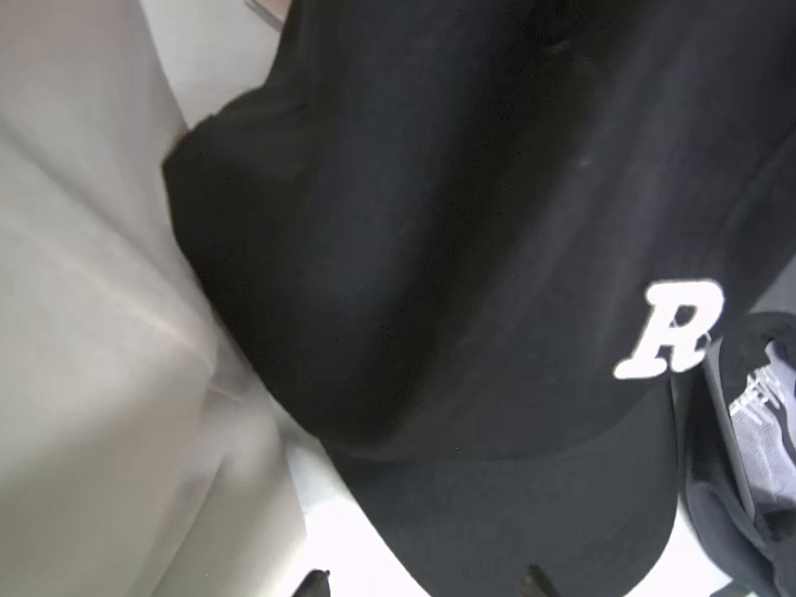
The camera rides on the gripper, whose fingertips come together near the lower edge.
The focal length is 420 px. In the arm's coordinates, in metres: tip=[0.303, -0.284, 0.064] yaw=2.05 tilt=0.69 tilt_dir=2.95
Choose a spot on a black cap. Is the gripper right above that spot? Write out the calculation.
Black cap: pixel (491, 157)
Where the gripper would land: (354, 518)
Gap right in the picture ≈ -0.006 m, after correcting for the viewing angle (in raw pixels, the point is right of the landing spot)
Gap up in the picture ≈ 0.077 m
Picture right, in the arm's axes = (cos(yaw), sin(yaw)) = (cos(2.05), sin(2.05)) = (-0.461, 0.887)
Picture up, in the arm's axes = (-sin(yaw), cos(yaw)) = (-0.887, -0.461)
Move = gap right * picture right + gap up * picture up = -0.006 * (-0.461, 0.887) + 0.077 * (-0.887, -0.461) = (-0.066, -0.041) m
Target = tip + move = (0.303, -0.284) + (-0.066, -0.041) = (0.237, -0.325) m
Length of the move = sqrt((-0.066)^2 + (-0.041)^2) = 0.078 m
Lined up (within 0.02 m)? 0.078 >= 0.02, so no
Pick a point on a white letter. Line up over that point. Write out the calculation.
White letter: pixel (670, 295)
Where the gripper would land: (354, 518)
Gap right in the picture ≈ 0.067 m
Gap up in the picture ≈ 0.066 m
Picture right, in the arm's axes = (cos(yaw), sin(yaw)) = (cos(2.05), sin(2.05)) = (-0.461, 0.887)
Picture up, in the arm's axes = (-sin(yaw), cos(yaw)) = (-0.887, -0.461)
Move = gap right * picture right + gap up * picture up = 0.067 * (-0.461, 0.887) + 0.066 * (-0.887, -0.461) = (-0.089, 0.029) m
Target = tip + move = (0.303, -0.284) + (-0.089, 0.029) = (0.214, -0.255) m
Length of the move = sqrt((-0.089)^2 + 0.029^2) = 0.094 m
Lined up before moving (within 0.02 m)? 0.094 >= 0.02, so no
